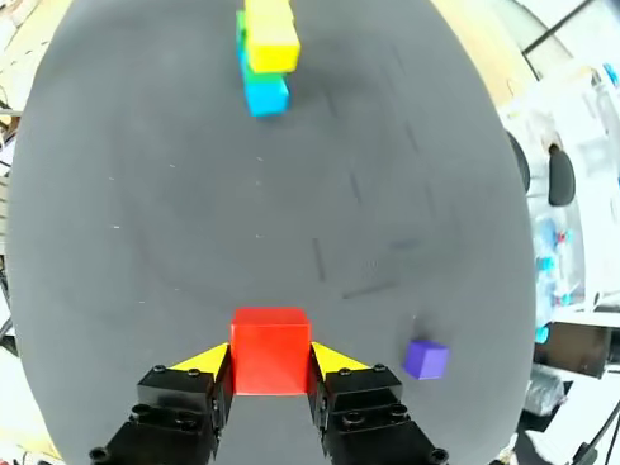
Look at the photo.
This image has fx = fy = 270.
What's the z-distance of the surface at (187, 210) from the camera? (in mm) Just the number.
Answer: 203
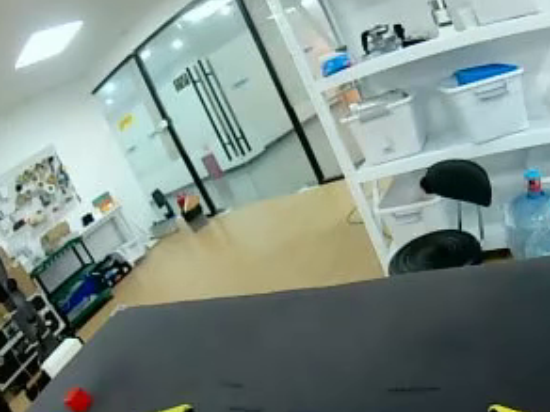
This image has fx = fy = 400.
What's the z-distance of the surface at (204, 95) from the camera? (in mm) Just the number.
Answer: 4013
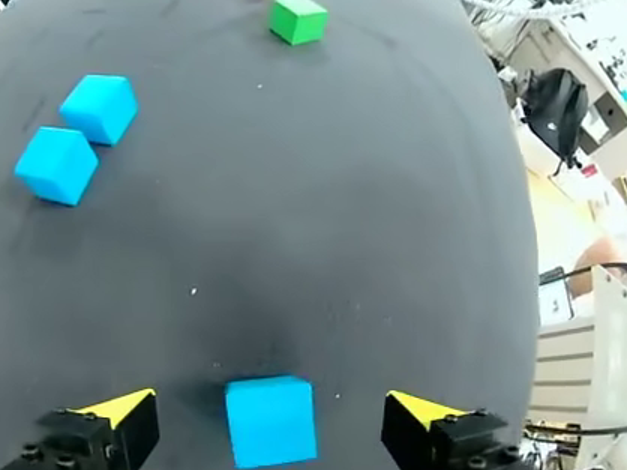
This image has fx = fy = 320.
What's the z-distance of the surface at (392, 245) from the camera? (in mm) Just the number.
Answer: 167
